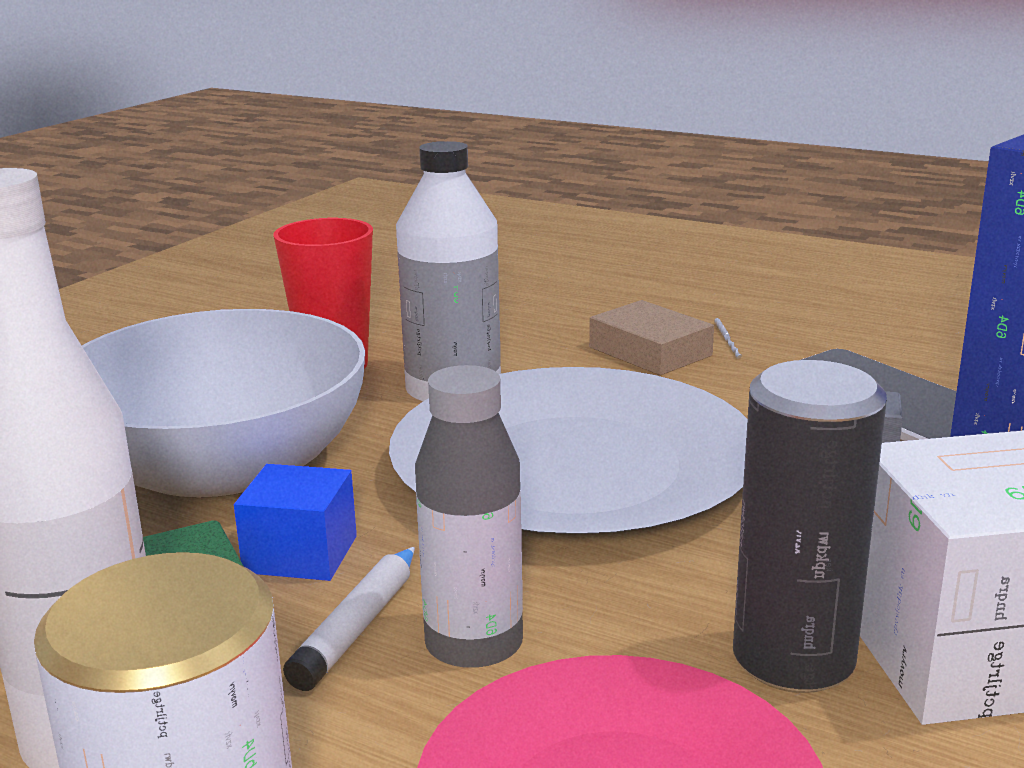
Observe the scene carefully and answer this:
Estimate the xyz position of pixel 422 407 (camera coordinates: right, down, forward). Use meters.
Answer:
(-0.055, 0.014, 0.745)

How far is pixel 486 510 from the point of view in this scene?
1.664 feet

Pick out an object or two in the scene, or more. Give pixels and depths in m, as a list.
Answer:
- bowl (225, 387): 0.771 m

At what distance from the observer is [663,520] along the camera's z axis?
2.014ft

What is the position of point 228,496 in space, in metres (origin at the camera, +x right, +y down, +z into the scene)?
(-0.159, 0.063, 0.685)

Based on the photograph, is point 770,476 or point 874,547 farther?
point 874,547

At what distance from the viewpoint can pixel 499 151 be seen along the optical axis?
199.46 inches

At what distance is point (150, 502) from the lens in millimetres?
680

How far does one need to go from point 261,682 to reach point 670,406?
417mm

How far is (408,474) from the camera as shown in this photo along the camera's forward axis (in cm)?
66.6

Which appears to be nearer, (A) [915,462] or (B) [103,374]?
(A) [915,462]

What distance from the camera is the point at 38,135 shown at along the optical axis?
5.534 meters

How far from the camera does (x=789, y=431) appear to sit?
468 millimetres

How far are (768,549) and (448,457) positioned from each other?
0.135m

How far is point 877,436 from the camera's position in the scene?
474 mm

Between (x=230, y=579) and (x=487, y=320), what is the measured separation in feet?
1.314

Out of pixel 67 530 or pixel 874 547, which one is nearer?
pixel 67 530

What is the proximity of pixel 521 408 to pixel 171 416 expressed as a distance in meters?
0.216
